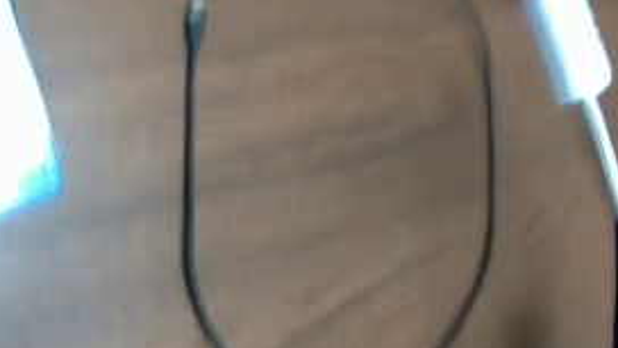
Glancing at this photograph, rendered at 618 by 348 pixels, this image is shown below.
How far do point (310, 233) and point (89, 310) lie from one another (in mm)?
157

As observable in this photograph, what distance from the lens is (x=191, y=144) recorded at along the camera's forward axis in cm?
46.3

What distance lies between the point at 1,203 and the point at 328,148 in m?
0.225

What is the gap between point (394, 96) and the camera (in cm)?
56.7

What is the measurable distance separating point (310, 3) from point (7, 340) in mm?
307

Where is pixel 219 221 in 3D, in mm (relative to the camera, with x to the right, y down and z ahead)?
(-57, 30, 465)

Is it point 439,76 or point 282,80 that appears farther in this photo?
point 439,76

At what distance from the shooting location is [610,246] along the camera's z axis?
2.215 ft

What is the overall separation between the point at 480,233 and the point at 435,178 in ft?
0.196

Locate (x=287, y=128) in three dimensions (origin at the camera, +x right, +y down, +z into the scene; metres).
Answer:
(-0.015, -0.032, 0.507)

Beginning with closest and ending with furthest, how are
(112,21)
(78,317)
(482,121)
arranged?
(78,317)
(112,21)
(482,121)

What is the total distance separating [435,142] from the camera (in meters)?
0.581

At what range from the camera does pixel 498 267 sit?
0.595 metres

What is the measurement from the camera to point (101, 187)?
428 millimetres

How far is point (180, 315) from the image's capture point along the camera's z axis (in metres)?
0.441

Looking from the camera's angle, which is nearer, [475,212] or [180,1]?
[180,1]

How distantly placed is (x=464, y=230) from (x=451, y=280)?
0.139 ft

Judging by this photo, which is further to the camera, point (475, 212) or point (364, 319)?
point (475, 212)

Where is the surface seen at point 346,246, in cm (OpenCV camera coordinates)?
(2.5, 5.0, 51.7)

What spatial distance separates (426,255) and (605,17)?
35.6 cm

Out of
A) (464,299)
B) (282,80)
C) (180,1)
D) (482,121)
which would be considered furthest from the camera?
(482,121)

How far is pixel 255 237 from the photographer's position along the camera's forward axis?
1.569 ft

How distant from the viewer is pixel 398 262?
1.768ft
